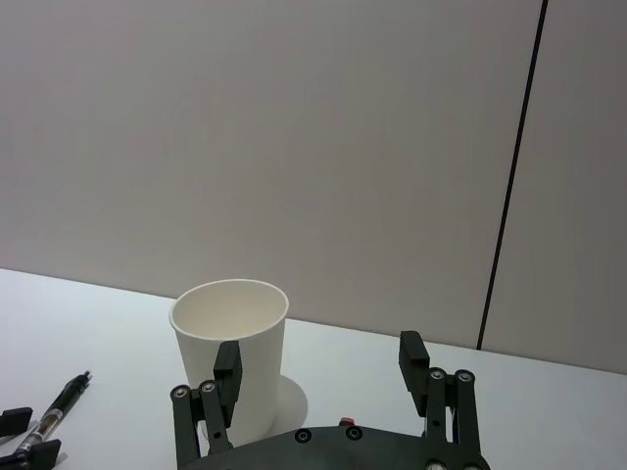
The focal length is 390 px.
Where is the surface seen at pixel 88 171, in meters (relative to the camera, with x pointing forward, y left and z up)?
(0.486, 0.282, 0.081)

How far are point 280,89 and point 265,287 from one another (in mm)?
198

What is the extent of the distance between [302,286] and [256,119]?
0.19m

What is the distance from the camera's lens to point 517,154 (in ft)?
1.11

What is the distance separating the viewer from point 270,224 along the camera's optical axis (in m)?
0.43

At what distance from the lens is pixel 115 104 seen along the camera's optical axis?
1.445ft

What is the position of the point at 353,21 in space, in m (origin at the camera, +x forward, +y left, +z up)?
(0.340, -0.037, 0.190)

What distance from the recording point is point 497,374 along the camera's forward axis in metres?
0.38

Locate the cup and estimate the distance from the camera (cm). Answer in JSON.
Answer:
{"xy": [259, 377], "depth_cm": 26.9}

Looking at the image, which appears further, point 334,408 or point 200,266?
point 200,266

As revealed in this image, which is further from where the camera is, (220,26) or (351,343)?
(351,343)

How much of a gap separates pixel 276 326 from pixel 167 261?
28.9 centimetres

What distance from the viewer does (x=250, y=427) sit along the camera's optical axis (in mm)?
286

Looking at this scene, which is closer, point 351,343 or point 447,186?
point 447,186

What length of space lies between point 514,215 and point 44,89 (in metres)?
0.54

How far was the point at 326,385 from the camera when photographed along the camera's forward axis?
0.37m

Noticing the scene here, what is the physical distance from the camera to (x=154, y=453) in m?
0.30

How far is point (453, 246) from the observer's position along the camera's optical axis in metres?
0.38
